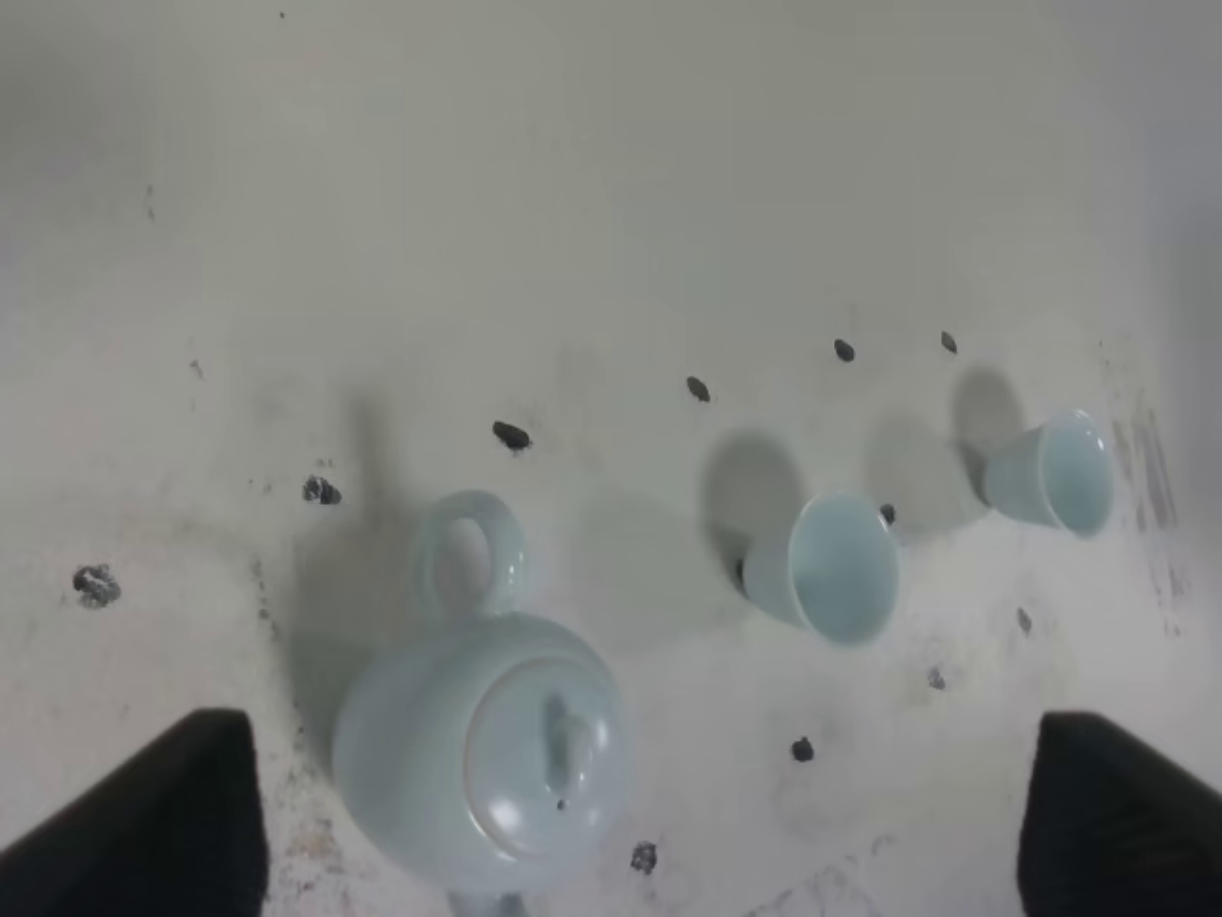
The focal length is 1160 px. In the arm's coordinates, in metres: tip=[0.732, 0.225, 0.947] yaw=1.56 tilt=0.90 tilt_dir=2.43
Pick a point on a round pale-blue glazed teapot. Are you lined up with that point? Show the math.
Round pale-blue glazed teapot: pixel (478, 755)
Spot straight below the gripper: (59, 751)
Offset right in the picture ≈ 0.084 m
Offset up in the picture ≈ -0.003 m
Picture right, in the arm's axes = (cos(yaw), sin(yaw)) = (cos(1.56), sin(1.56)) = (0.011, 1.000)
Picture up, in the arm's axes = (-sin(yaw), cos(yaw)) = (-1.000, 0.011)
Move = offset right * picture right + offset up * picture up = 0.084 * (0.011, 1.000) + (-0.003) * (-1.000, 0.011) = (0.004, 0.084) m
Target = tip + move = (0.732, 0.225) + (0.004, 0.084) = (0.736, 0.309) m
Length of the move = sqrt(0.004^2 + 0.084^2) = 0.084 m
Lined up (within 0.02 m)? 0.084 >= 0.02, so no
